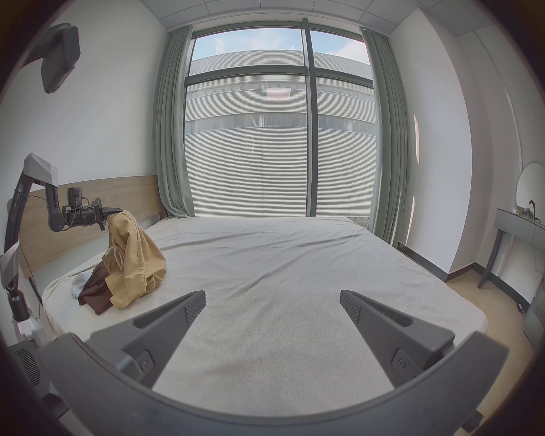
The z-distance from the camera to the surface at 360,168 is 4.6 feet.
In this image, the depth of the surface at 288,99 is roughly 4.3 feet.
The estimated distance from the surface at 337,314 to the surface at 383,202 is 4.8 feet.
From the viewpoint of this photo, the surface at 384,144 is 3.9 feet away.
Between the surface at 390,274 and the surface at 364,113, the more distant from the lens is the surface at 364,113.
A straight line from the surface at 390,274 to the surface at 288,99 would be 5.8 feet long.
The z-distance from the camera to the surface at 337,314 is 1.2 feet.
